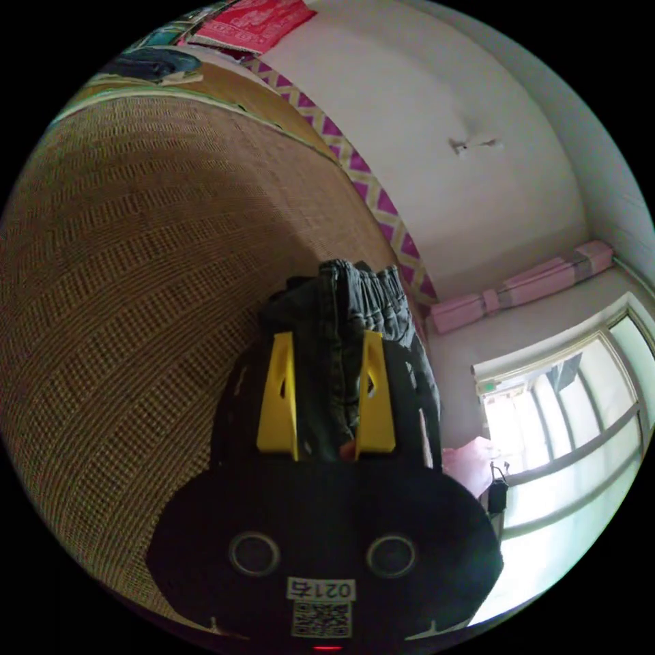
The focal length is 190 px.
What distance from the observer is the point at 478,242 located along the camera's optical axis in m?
1.422

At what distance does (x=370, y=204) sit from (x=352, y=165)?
0.415 metres

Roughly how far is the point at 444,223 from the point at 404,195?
1.477 feet

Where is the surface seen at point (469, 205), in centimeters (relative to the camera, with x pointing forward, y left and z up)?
(126.2, -126.9, 117.1)

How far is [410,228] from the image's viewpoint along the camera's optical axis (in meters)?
1.592

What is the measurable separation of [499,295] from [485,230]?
0.632m

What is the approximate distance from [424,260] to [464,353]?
973 millimetres

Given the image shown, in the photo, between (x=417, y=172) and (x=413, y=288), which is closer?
(x=417, y=172)

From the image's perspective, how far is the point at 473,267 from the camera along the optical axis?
1.572 metres

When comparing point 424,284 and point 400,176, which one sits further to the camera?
point 424,284

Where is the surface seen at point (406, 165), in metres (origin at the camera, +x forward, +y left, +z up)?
(1.257, -0.684, 1.494)

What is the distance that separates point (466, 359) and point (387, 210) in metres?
1.484

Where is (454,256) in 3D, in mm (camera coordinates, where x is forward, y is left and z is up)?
(1587, -1223, 757)

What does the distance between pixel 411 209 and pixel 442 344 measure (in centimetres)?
126.9

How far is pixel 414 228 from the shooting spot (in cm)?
157.7

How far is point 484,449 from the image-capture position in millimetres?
485

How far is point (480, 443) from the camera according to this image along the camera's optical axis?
51.0 centimetres

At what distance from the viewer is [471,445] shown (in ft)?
1.687

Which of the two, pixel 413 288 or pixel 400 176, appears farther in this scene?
pixel 413 288

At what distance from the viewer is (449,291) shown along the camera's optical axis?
1.804m

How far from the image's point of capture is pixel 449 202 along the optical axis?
132.3 cm
